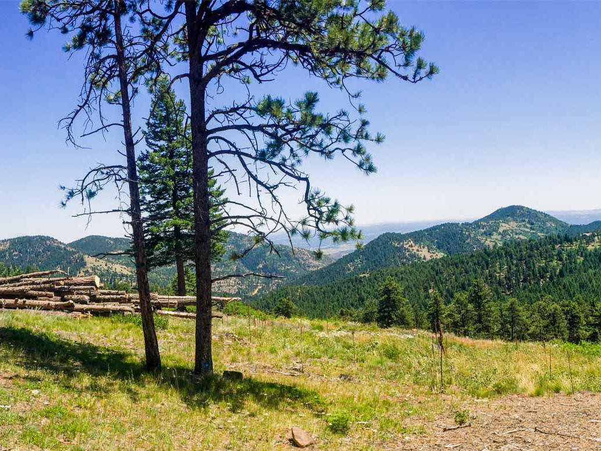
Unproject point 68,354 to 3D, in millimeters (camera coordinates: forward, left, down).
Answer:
(8898, 5936, 3296)

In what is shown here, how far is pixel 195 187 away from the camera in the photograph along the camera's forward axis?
339 inches

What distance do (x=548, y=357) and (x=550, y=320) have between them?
76754 millimetres

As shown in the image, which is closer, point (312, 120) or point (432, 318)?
point (312, 120)

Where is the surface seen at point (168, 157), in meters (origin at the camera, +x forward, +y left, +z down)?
(23.72, 9.02, -4.61)

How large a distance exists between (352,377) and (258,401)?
4.23 metres

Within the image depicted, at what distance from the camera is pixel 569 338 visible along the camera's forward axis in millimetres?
77688

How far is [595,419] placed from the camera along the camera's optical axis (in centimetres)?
625

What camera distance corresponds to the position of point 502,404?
8.07 metres

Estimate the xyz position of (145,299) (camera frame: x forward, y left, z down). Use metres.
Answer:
(8.74, 3.90, 1.86)

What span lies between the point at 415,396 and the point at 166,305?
15061mm

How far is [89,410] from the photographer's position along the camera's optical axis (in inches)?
228

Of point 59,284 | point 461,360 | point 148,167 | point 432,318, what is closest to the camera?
point 461,360

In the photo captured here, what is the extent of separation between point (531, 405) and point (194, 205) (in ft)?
29.8

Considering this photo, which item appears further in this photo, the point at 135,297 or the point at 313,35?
the point at 135,297

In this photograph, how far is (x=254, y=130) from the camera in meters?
8.48

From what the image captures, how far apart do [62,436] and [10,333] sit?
7.05 meters

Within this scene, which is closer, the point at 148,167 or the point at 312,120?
the point at 312,120

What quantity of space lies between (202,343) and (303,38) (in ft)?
26.4

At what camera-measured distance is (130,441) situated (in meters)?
5.06

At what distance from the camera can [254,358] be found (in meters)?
12.3

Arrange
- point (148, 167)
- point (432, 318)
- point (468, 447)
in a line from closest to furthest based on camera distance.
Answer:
point (468, 447)
point (148, 167)
point (432, 318)

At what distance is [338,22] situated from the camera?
7664mm
